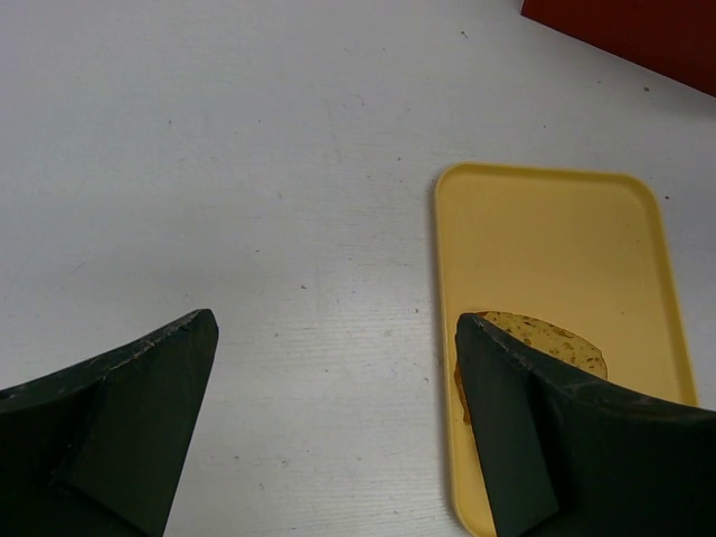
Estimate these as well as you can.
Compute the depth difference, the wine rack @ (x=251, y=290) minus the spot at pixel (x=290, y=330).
No wine rack in this image

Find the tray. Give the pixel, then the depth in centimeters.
(x=559, y=235), 39.8 centimetres

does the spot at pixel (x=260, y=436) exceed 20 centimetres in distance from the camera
Yep

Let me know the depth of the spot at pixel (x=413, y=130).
Roughly 40.5 centimetres

